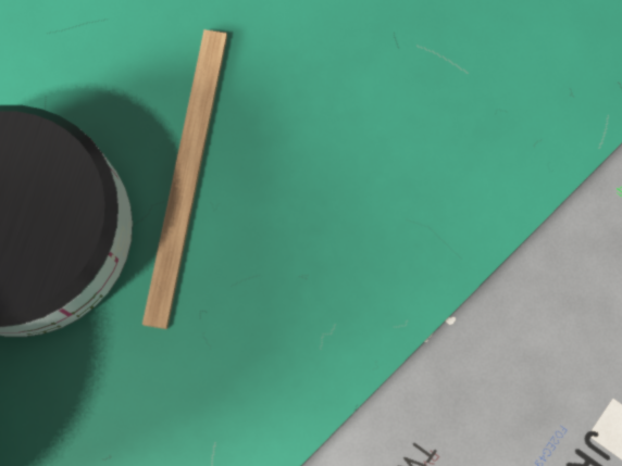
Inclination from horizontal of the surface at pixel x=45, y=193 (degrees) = 0
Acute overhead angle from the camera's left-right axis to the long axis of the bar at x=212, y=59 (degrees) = 80
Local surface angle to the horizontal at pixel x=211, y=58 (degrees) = 0
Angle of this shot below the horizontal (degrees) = 77
